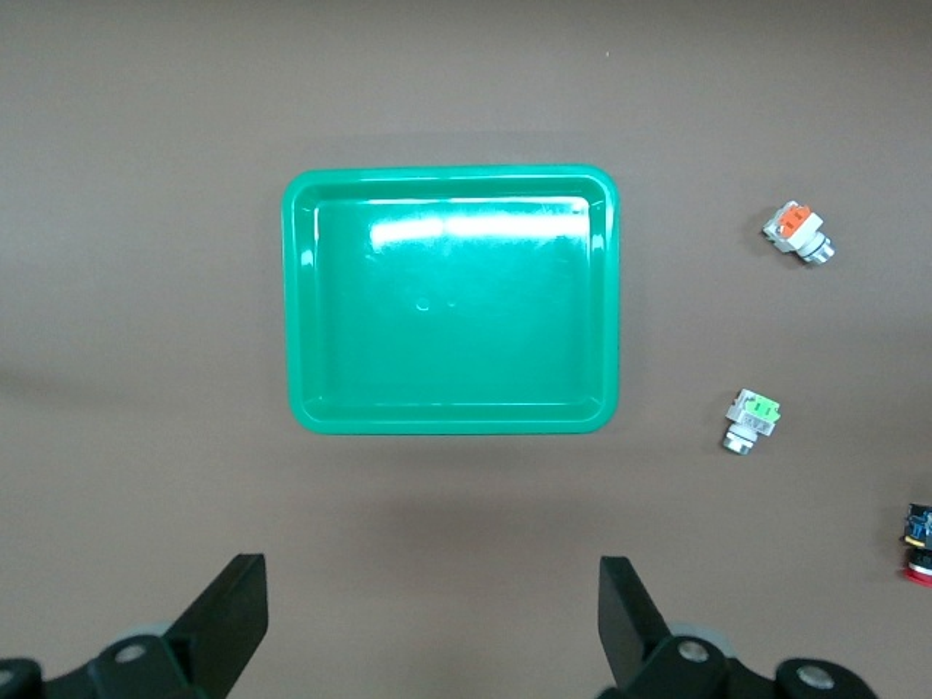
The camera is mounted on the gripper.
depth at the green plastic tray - 583mm
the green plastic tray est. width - 327mm
